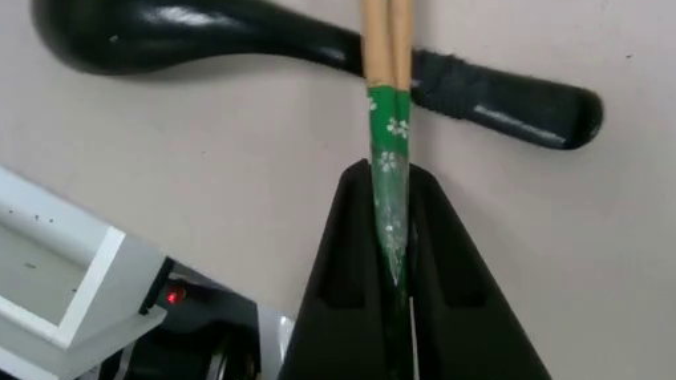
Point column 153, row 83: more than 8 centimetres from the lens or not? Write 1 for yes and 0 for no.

1

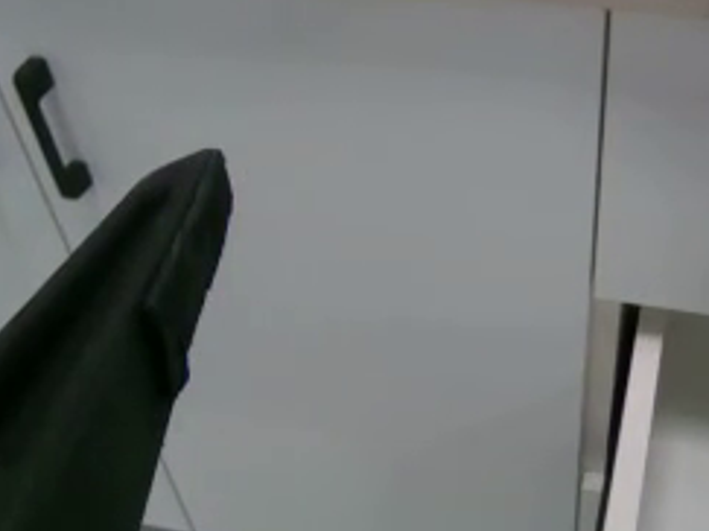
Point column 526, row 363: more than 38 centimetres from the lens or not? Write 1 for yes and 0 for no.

1

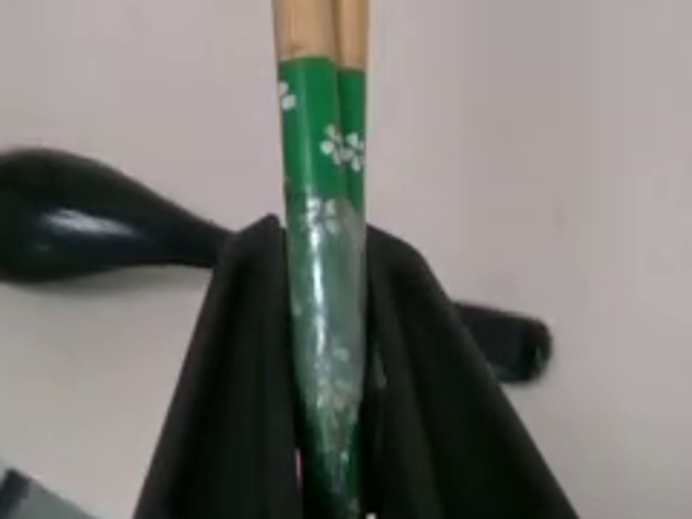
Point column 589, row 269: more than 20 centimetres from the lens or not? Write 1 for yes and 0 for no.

1

